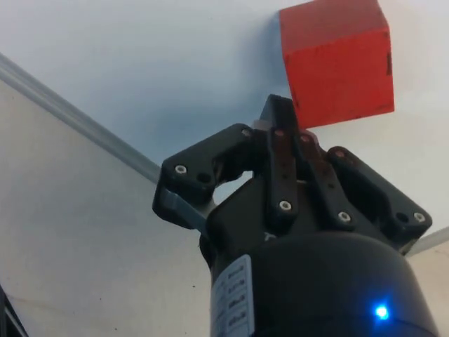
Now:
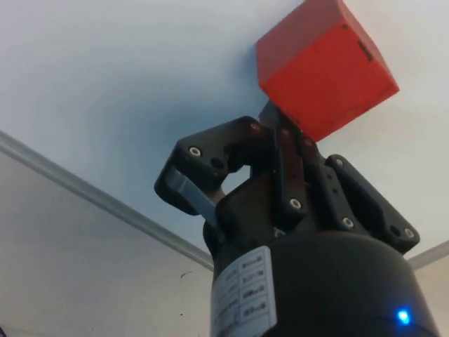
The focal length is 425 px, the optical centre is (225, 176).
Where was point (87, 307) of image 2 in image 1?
[97, 273]
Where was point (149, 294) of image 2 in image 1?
[163, 262]
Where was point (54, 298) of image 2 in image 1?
[64, 262]
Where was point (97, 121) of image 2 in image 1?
[128, 63]
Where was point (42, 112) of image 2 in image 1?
[69, 51]
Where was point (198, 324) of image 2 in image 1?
[210, 296]
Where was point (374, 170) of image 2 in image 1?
[417, 131]
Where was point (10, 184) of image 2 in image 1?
[28, 134]
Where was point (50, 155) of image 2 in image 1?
[73, 101]
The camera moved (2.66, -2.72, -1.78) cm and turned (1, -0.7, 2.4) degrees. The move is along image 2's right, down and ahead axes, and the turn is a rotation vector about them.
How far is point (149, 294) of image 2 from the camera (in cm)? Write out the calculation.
Same point in image 1: (163, 262)
Lens distortion: small
With the camera's turn undone = (163, 262) rotated by (-1, 0.7, -2.4) degrees = (172, 272)
Parallax in x = 172 - 149 = 23 px
Pixels from centre = 172 - 225 = -53 px
Depth = (focal length * move right - pixels from centre * move ahead) / parallax = (425 * 2.66 - (-53) * (-1.78)) / 23 = (1130.5 - 94.34) / 23 = 1036.16 / 23 = 45.1 cm
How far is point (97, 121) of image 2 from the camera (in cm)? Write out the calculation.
Same point in image 1: (128, 63)
Lens distortion: small
With the camera's turn undone = (128, 63) rotated by (-1, 0.7, -2.4) degrees = (129, 75)
Parallax in y = 75 - 121 = -46 px
Pixels from centre = 75 - 176 = -101 px
Depth = (focal length * move down - pixels from centre * move ahead) / parallax = (425 * (-2.72) - (-101) * (-1.78)) / (-46) = (-1156 - 179.78) / (-46) = -1335.78 / (-46) = 29.0 cm
